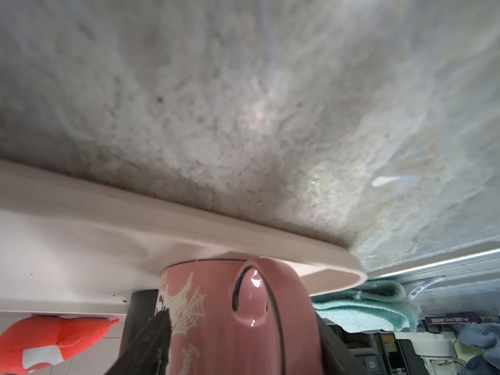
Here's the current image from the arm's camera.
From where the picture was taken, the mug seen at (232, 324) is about 91 millimetres away.
